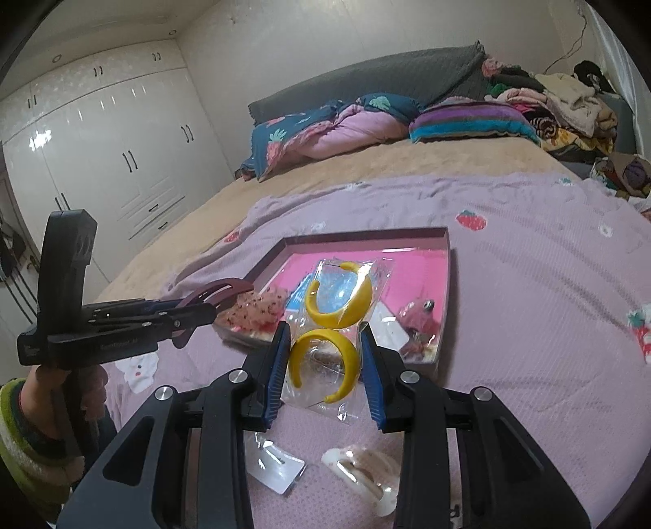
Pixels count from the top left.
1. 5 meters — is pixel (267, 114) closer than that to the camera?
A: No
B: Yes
B
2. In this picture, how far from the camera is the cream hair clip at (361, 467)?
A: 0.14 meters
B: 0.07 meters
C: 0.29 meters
A
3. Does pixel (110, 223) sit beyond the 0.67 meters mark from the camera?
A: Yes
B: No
A
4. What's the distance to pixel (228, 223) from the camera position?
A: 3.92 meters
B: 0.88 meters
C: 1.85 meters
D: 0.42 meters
B
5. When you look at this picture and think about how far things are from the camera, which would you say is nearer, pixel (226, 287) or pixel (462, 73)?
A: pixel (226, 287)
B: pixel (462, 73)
A
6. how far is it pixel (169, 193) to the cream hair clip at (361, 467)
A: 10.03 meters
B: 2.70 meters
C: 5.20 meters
B
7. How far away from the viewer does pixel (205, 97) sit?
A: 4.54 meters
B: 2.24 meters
B
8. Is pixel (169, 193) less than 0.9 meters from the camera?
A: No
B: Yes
A
